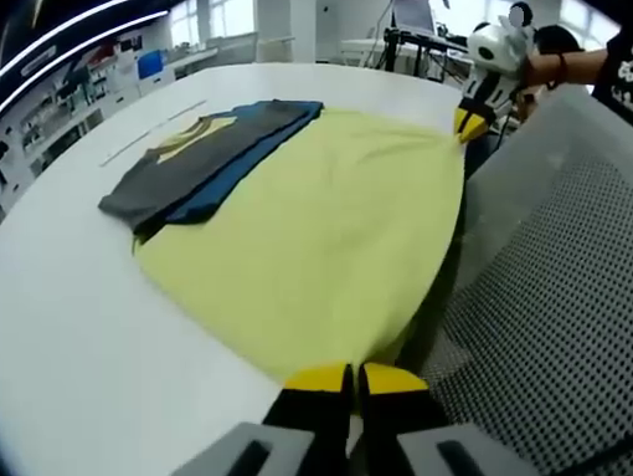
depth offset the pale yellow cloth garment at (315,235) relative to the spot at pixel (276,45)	-262 cm
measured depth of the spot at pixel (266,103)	42 cm
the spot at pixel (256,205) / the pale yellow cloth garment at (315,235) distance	7 cm
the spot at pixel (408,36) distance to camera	61 cm
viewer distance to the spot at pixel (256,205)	22 cm
